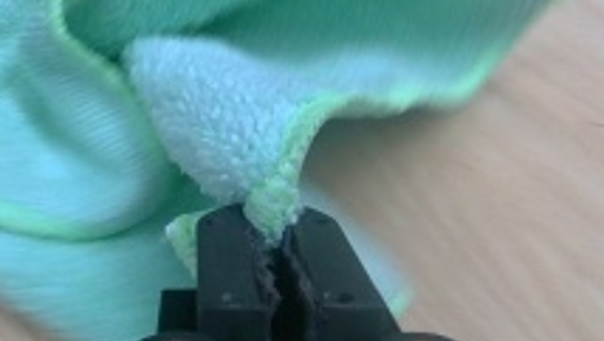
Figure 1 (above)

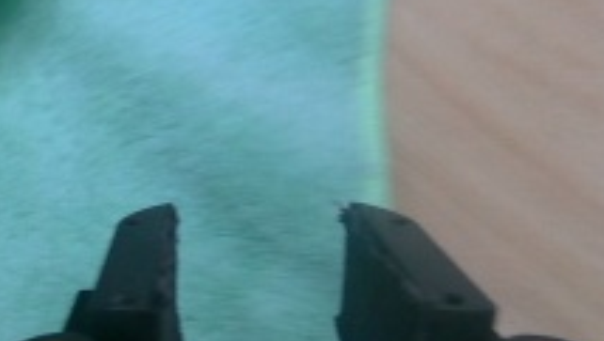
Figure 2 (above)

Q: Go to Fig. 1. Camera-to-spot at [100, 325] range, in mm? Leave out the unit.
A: 158
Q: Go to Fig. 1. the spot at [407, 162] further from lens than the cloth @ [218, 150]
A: yes
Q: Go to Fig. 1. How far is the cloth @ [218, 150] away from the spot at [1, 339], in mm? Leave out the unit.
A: 97
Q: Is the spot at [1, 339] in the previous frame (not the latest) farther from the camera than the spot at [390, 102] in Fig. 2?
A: no
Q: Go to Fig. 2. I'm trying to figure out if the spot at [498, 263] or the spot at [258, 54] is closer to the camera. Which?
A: spot at [498, 263]
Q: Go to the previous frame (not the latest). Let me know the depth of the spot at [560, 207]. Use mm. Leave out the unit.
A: 203
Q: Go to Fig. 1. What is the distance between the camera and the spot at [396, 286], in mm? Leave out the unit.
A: 181
